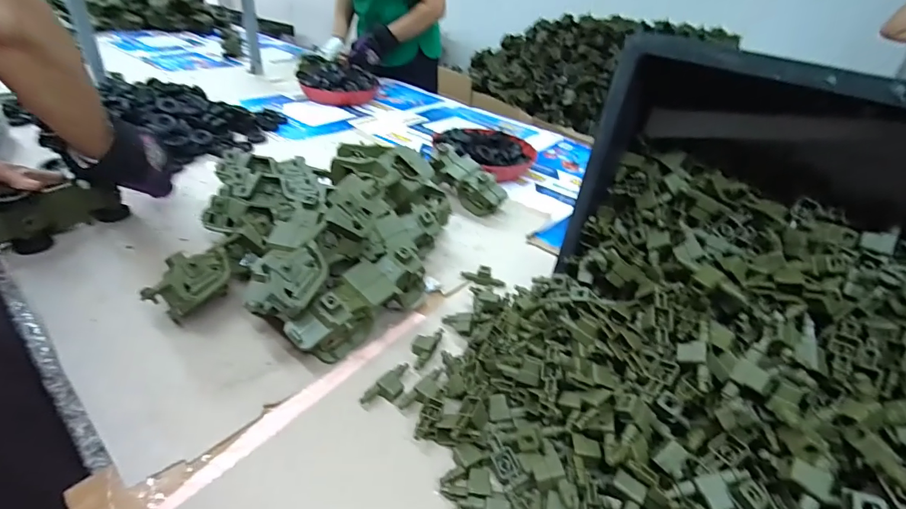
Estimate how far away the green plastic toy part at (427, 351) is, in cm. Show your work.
Endpoints: (440, 328), (415, 369)
Real span ≈ 5.8 cm
Span in the image = sqrt((440 - 415)^2 + (369 - 328)^2) = 48 px
Focal length ≈ 440 px
Distance from the camera = focal length * real span / span in the image = 440 * 5.8 / 48 = 53.2 cm
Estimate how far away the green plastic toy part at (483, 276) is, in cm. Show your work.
Endpoints: (461, 272), (505, 285)
Real span ≈ 7.0 cm
Span in the image = sqrt((505 - 461)^2 + (285 - 272)^2) = 46 px
Distance from the camera = focal length * real span / span in the image = 440 * 7.0 / 46 = 67.0 cm
